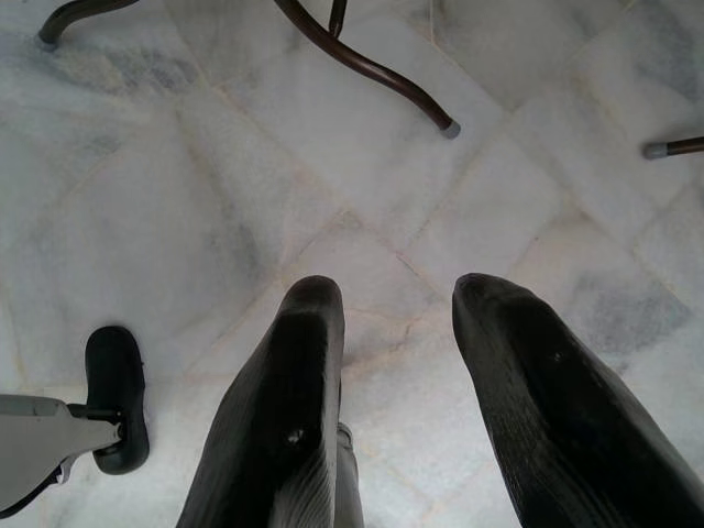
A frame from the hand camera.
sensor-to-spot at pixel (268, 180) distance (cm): 67.1
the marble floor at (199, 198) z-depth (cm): 66.0
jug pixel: not in frame
